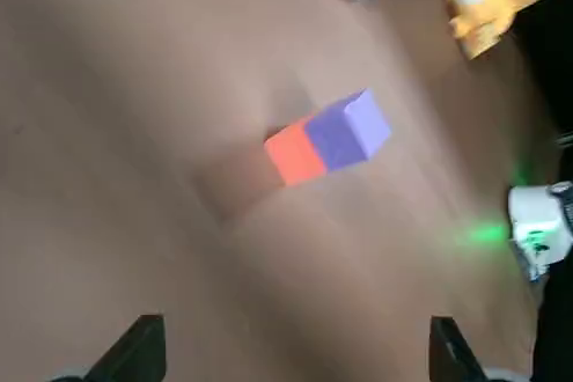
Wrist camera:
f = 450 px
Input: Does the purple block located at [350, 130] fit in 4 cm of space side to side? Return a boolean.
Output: False
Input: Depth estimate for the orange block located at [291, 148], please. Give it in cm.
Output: Close to 51.2 cm.
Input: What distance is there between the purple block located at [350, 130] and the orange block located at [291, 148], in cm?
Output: 8.5 cm
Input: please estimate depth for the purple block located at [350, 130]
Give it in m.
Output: About 0.457 m.
